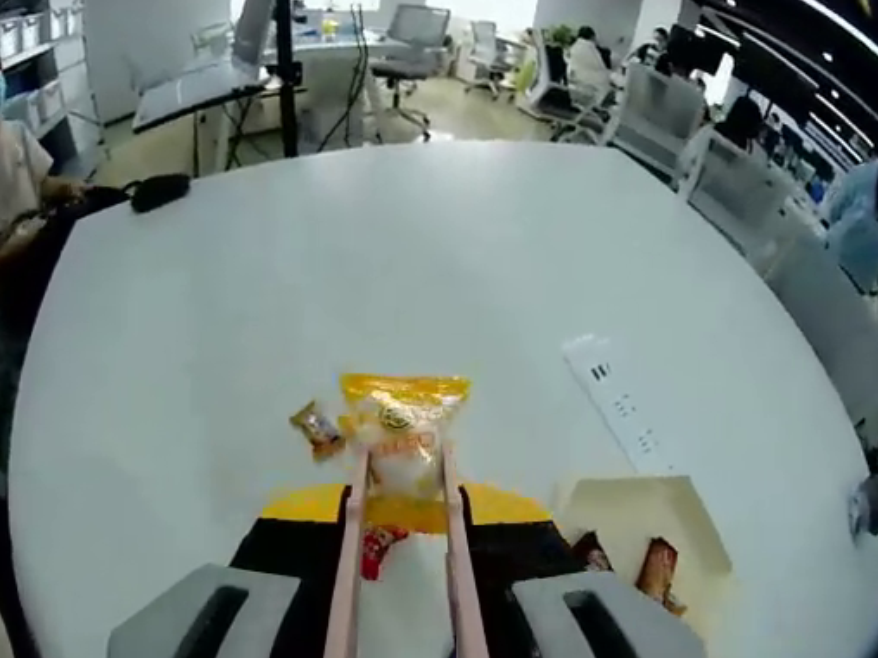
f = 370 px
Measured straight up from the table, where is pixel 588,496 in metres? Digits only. 0.021
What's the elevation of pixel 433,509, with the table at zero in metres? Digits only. 0.126
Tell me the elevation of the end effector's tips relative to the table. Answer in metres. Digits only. 0.125
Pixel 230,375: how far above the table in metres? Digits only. 0.000
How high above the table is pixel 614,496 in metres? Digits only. 0.019
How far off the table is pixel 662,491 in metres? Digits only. 0.021
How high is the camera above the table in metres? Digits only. 0.257
